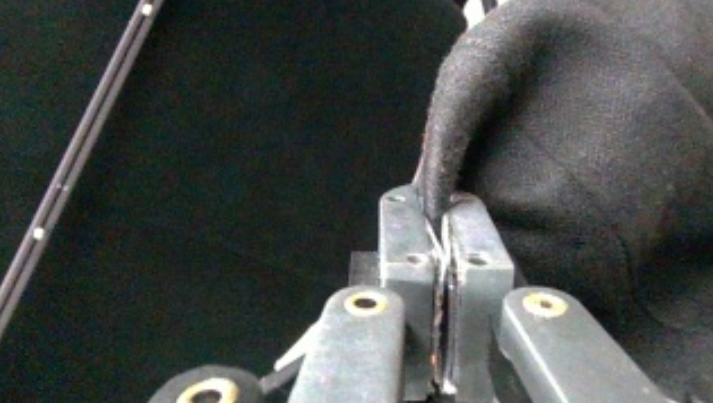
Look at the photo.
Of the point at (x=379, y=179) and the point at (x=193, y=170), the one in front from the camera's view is the point at (x=193, y=170).
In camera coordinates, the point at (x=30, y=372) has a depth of 4 feet.
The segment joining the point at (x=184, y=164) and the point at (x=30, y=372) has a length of 2 feet.
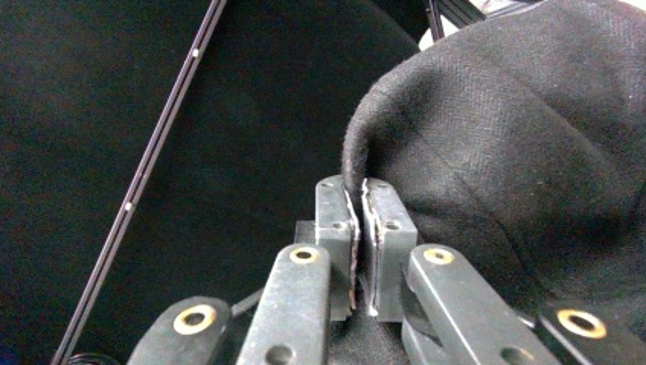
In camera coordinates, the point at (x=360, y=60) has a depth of 4 feet.
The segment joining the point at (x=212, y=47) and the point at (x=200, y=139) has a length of 1 foot.
